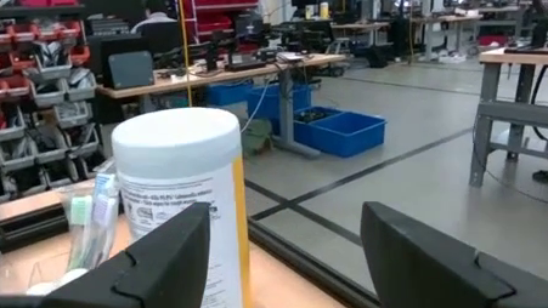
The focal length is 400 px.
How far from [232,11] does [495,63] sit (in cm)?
339.9

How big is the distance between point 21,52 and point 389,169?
7.892 feet

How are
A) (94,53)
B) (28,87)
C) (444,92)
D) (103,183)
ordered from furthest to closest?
(444,92)
(94,53)
(28,87)
(103,183)

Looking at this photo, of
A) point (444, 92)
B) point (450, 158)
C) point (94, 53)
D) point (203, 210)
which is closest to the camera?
point (203, 210)

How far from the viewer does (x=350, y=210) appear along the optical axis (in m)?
2.338

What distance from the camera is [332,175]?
9.250ft

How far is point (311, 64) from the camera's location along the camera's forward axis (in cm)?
285.0

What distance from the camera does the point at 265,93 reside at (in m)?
3.254

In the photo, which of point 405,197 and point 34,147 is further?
point 405,197

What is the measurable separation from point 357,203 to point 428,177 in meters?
0.639

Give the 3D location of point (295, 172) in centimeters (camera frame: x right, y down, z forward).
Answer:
(15.5, 13.6, 289.0)

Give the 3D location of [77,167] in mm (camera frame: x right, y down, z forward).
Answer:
(-1075, 76, 2072)

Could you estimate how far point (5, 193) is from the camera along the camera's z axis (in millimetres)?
1832

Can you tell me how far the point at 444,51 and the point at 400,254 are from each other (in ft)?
22.185

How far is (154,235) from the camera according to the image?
3.16 inches

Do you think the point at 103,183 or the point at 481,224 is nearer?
the point at 103,183

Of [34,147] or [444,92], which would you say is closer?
[34,147]

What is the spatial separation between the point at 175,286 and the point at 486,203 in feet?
8.593

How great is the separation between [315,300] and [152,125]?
0.255 meters

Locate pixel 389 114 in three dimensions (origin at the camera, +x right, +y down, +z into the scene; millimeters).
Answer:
(1209, -418, 4221)

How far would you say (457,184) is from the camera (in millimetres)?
2596

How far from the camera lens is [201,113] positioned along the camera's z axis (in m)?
0.347

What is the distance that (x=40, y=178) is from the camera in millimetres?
1951
